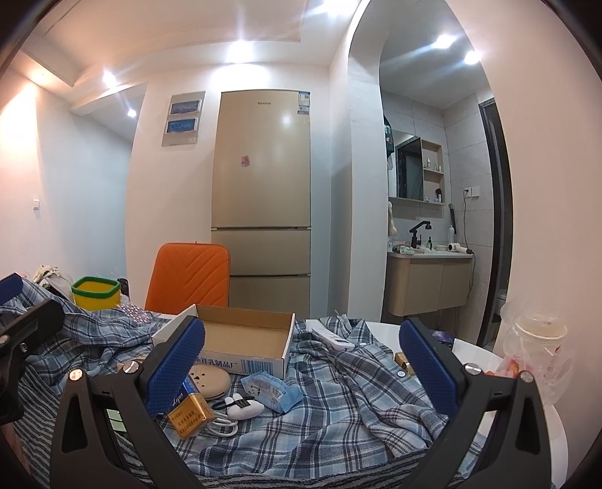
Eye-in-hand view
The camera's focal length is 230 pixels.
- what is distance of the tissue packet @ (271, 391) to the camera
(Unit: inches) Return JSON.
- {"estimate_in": 10.1}
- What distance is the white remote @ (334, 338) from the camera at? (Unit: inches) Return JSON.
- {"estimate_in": 16.0}
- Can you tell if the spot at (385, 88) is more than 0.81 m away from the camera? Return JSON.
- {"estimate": true}
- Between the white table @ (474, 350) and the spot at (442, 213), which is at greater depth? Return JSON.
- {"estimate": "spot at (442, 213)"}
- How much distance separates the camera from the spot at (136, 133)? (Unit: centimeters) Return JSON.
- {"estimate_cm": 144.9}
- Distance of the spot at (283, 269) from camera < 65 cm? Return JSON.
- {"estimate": false}
